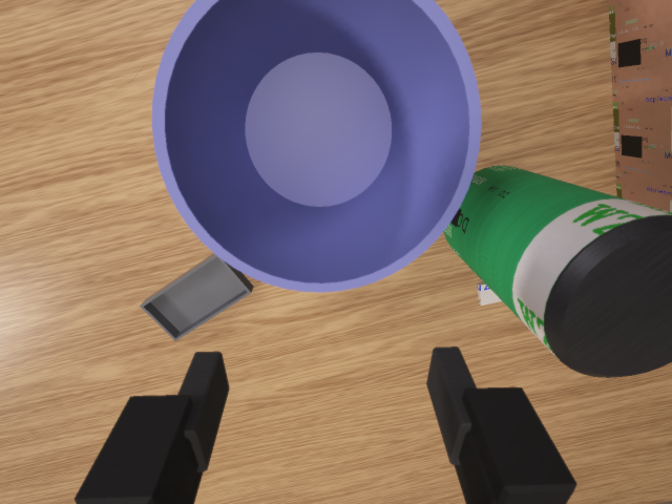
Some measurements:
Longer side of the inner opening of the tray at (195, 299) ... 63 millimetres
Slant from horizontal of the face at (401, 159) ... 72 deg
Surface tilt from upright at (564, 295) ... 46 deg
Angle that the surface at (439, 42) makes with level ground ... 86 deg
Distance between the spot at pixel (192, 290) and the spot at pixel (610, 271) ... 229 millimetres
